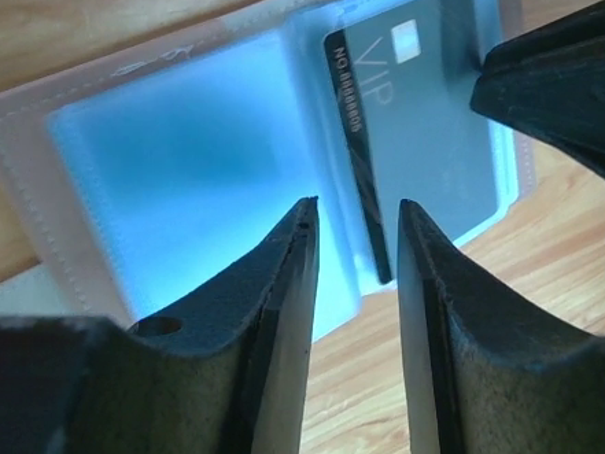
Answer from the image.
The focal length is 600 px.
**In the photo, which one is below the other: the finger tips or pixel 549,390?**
Pixel 549,390

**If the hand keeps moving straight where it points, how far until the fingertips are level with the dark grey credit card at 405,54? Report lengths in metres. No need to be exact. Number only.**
0.05

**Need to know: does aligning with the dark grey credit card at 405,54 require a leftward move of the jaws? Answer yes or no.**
No

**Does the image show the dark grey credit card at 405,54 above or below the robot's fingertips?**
Above

